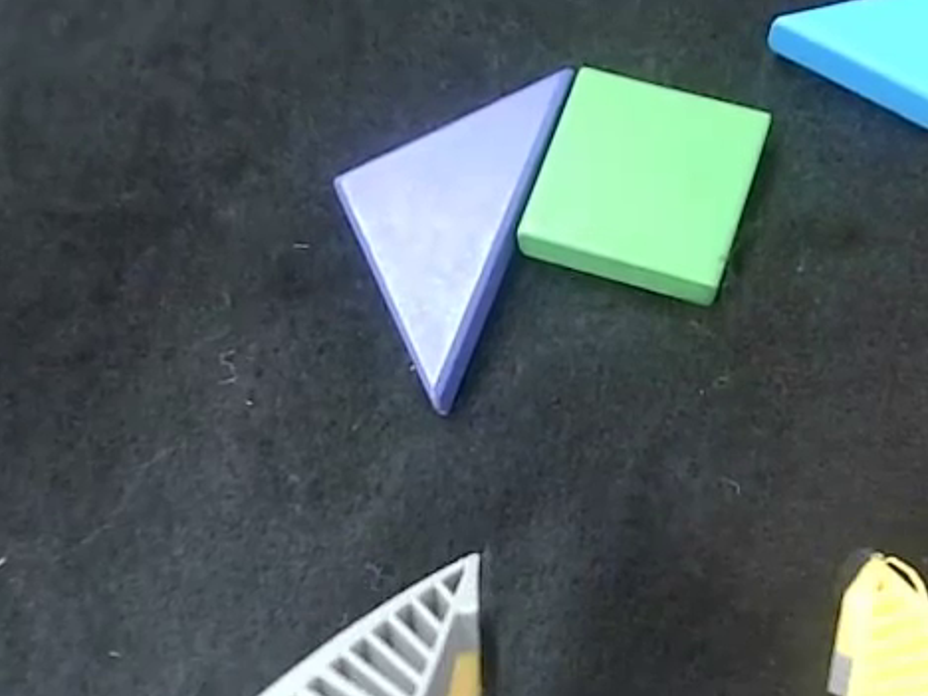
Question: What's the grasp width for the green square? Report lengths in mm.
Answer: 37 mm.

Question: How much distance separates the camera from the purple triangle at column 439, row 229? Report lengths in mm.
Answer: 165 mm.

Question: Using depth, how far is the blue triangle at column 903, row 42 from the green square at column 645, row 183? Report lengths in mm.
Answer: 54 mm.

